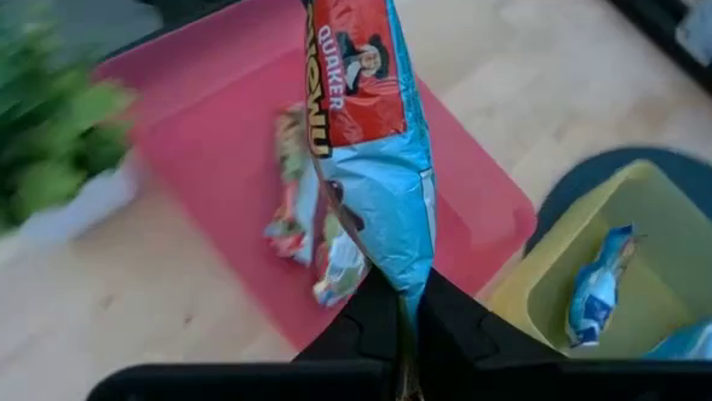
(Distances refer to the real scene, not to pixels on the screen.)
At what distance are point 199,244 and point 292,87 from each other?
0.148 m

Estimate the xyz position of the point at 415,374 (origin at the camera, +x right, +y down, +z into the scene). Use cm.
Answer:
(1.3, 3.8, 8.5)

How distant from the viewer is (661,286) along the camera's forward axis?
35.5 cm

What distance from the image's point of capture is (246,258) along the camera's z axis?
277mm

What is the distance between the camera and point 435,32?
39.2 cm

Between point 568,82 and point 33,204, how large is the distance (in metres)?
0.459

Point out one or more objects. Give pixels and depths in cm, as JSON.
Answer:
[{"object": "blue-and-red wrapped granola bar", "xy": [363, 118], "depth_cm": 8.3}]

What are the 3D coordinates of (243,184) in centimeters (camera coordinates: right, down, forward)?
(-8.4, -1.2, 29.5)

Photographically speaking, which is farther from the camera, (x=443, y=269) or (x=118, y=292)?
(x=443, y=269)

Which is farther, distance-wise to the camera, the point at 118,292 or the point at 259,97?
the point at 259,97

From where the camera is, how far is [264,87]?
0.325 m

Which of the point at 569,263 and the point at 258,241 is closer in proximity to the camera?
the point at 258,241

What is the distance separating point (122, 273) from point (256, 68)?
186 mm

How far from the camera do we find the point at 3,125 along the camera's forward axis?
158mm

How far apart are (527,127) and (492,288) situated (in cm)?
16.6

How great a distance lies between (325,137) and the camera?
0.085 m

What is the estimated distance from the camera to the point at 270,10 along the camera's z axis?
296 millimetres

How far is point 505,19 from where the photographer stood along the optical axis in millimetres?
423
